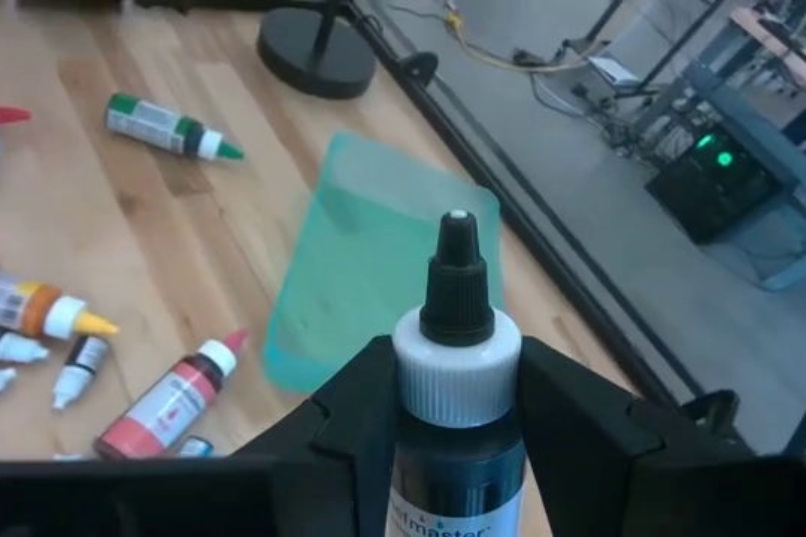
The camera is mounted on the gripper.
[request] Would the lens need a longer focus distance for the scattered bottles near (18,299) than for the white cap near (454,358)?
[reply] Yes
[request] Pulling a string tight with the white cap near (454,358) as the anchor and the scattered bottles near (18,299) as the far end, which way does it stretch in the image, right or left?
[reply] Left
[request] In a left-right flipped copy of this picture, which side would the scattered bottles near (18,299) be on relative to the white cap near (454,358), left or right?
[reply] Right
